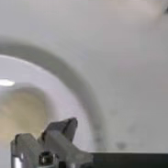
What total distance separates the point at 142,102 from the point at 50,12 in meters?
0.188

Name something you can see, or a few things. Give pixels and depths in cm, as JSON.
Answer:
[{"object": "bun", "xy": [21, 113], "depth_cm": 42.4}]

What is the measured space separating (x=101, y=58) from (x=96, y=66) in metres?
0.014

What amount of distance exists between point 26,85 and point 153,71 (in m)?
0.187

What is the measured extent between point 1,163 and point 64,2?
0.770ft

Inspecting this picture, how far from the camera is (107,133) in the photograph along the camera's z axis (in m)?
0.446

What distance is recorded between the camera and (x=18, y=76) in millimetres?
421

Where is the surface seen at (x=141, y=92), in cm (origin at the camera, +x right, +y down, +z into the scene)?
(8.8, 1.2, 45.0)

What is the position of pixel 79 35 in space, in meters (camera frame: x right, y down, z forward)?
(-0.006, -0.070, 0.431)

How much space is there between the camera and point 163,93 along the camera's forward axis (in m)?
0.457

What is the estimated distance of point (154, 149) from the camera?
460mm

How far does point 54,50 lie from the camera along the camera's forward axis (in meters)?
0.427

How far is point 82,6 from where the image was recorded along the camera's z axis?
1.408ft

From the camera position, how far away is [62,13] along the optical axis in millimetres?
426

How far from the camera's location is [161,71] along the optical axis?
1.487 feet
